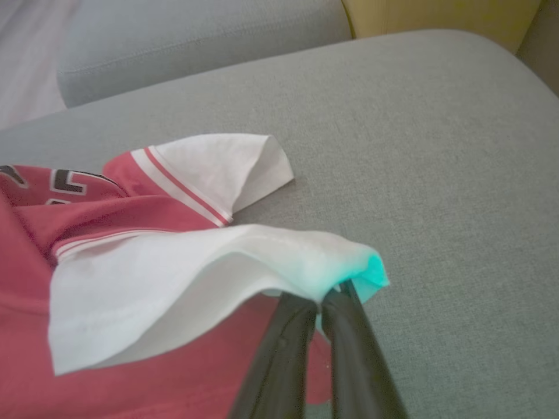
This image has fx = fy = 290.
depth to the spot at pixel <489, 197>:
22 centimetres.
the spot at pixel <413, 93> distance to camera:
31 centimetres.
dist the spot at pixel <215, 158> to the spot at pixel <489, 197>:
23 centimetres.
